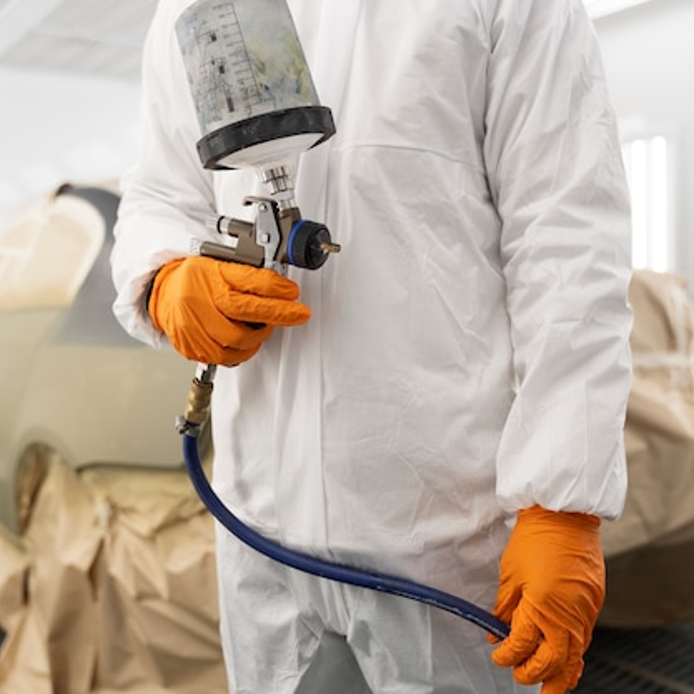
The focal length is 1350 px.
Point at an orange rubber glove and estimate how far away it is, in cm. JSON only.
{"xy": [222, 308], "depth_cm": 126.1}
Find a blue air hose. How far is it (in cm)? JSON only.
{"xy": [328, 566], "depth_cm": 126.9}
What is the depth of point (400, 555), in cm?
127.2
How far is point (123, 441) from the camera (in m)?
1.780
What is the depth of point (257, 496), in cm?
131.5
